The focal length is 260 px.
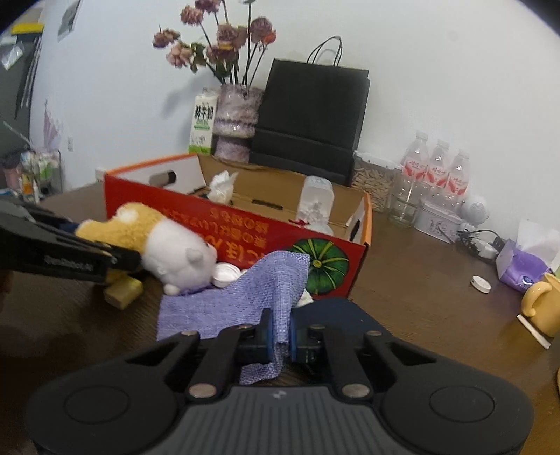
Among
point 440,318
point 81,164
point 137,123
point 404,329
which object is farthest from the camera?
point 81,164

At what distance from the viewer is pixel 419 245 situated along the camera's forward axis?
1.476 feet

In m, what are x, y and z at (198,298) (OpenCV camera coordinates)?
(-0.068, 0.037, 0.206)

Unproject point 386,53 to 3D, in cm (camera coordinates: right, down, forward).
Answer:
(28.3, -53.2, 50.1)

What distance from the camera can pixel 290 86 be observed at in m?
0.545

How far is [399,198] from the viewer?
0.539 m

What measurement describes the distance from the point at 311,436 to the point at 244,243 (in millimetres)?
212

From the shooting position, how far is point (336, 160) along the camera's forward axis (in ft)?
1.871

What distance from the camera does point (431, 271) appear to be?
36.4cm

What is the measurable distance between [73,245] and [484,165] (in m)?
0.814

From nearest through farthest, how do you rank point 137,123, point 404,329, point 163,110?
1. point 404,329
2. point 163,110
3. point 137,123

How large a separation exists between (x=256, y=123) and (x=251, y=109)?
45 mm

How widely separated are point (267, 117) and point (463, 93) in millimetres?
539

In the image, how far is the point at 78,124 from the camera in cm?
104.3

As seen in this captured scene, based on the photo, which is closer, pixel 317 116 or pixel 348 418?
pixel 348 418

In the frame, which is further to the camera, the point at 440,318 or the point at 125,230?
the point at 440,318

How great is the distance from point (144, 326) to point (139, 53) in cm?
119.6

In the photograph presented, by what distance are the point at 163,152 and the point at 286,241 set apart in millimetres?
891

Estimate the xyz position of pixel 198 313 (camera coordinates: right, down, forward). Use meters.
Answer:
(-0.060, 0.044, 0.181)

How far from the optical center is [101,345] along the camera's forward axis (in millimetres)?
151

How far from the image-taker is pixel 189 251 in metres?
0.205

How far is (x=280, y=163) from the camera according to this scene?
62.6 cm

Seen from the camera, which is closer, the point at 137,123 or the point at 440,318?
the point at 440,318
